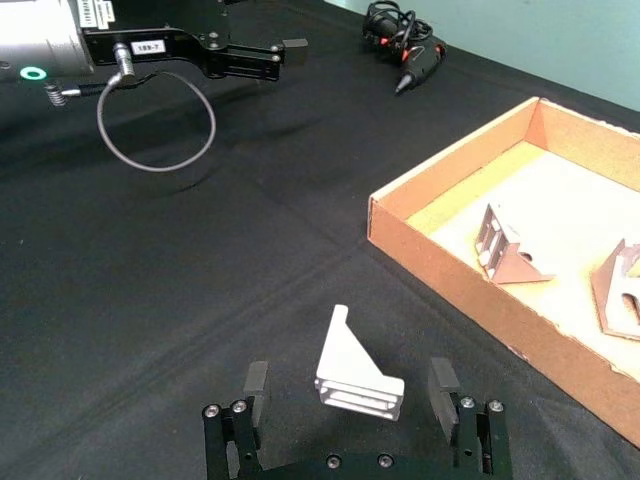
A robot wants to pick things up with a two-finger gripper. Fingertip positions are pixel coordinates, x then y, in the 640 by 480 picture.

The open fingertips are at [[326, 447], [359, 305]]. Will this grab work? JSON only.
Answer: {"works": true}

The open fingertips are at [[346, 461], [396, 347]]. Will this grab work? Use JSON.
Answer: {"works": true}

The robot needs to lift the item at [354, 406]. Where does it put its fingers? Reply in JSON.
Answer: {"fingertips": [[309, 336], [421, 418]]}

